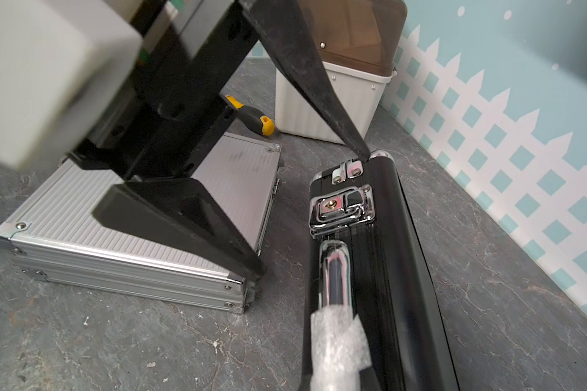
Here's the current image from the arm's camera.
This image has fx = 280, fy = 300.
Depth-wise, of the silver ribbed aluminium case at pixel (63, 249) and the chrome latch at pixel (345, 209), the nearer is the chrome latch.
Tip to tip, the chrome latch at pixel (345, 209) measures about 4.0 centimeters.
